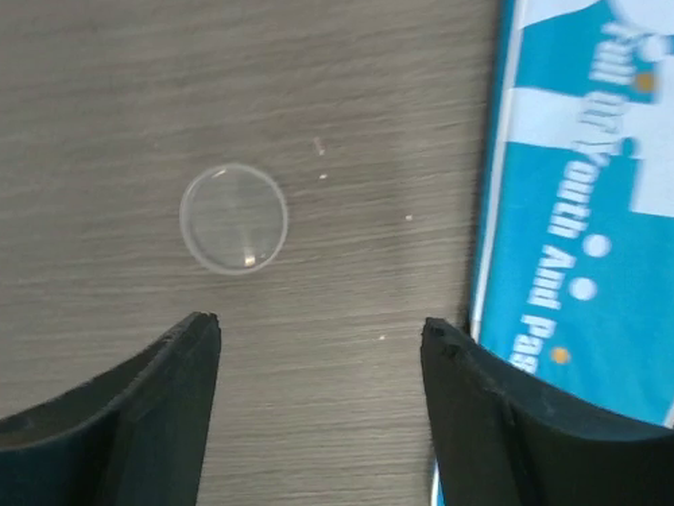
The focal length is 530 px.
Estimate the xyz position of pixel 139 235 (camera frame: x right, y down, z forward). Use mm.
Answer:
(-123, -11, 329)

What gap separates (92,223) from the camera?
33.1 cm

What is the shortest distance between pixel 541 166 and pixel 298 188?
0.442 ft

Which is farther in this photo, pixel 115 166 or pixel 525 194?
pixel 115 166

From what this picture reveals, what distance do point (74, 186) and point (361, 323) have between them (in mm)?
199

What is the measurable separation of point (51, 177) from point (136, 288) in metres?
0.088

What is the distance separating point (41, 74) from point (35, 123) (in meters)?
0.030

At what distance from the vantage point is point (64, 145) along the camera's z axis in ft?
1.079

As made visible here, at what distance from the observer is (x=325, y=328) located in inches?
12.63

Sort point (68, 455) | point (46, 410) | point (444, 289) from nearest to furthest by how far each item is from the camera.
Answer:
point (68, 455), point (46, 410), point (444, 289)

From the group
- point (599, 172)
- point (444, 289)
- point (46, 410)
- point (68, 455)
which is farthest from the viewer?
point (444, 289)

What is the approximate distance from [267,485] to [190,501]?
238 mm

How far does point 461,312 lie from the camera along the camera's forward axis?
311mm

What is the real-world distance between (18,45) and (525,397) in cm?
36.5

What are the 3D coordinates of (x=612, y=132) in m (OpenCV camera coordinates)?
(0.142, -0.062, 0.273)

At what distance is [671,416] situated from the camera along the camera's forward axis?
283 mm

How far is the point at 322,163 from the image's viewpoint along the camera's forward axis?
1.024 ft

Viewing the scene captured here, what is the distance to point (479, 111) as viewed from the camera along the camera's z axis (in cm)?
29.9

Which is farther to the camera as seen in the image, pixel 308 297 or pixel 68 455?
pixel 308 297

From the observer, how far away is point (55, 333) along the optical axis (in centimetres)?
34.1

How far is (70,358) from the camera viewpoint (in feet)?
1.121

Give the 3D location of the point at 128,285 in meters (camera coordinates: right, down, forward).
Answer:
(-0.132, 0.020, 0.332)

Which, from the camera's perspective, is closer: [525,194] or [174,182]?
[525,194]
